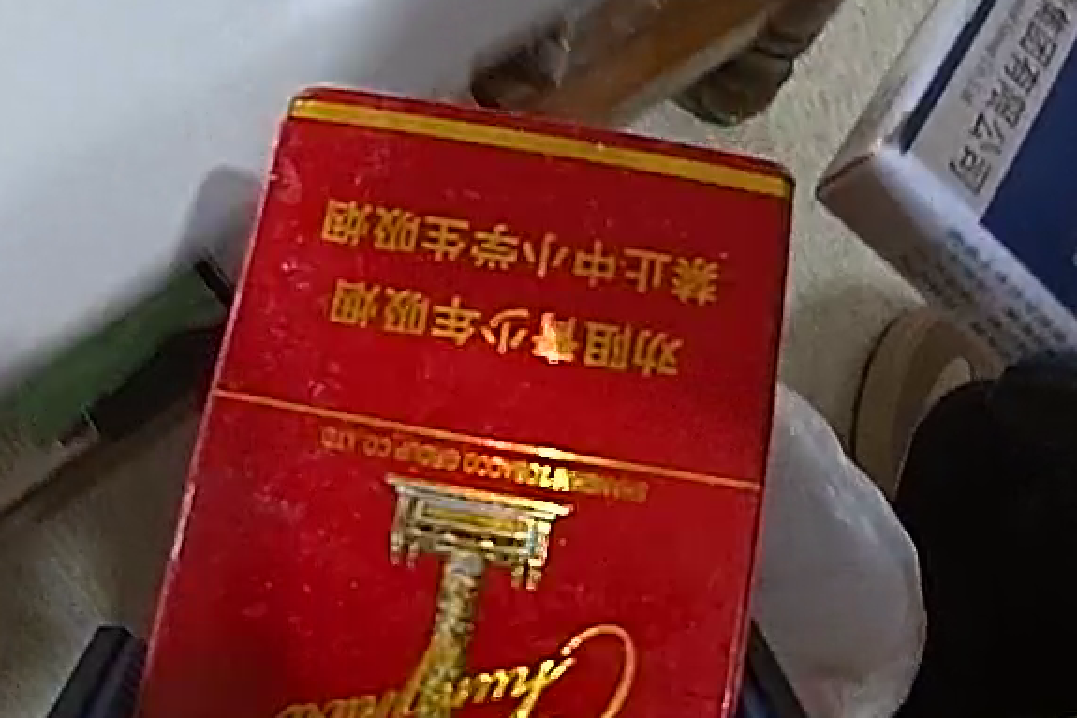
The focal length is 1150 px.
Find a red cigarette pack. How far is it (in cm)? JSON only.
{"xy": [452, 617], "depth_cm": 9.9}
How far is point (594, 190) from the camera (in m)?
0.109
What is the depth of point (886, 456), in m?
0.624
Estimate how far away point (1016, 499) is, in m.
0.444
